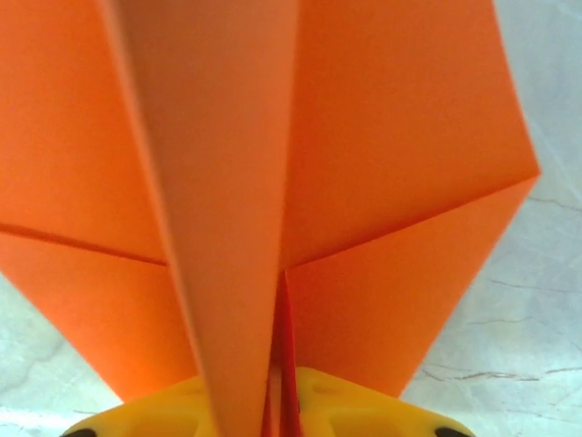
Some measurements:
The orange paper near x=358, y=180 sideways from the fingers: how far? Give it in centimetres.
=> right: 1.7
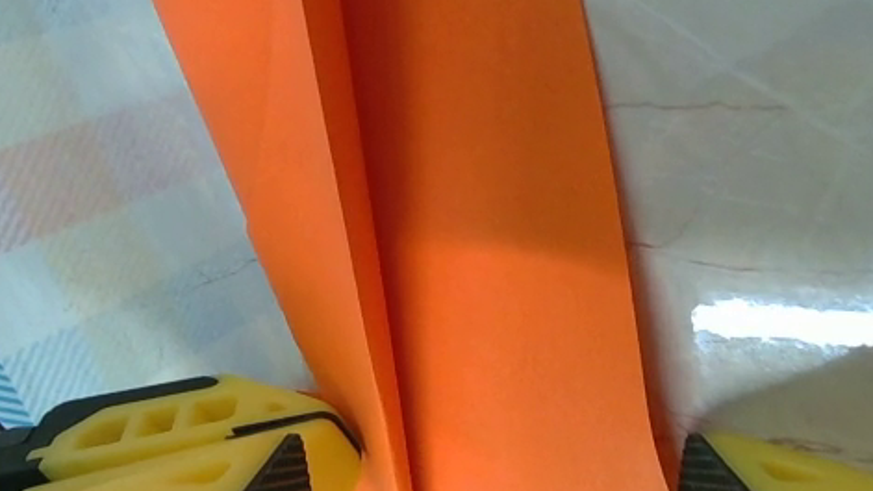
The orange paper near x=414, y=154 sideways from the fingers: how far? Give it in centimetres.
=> left: 1.1
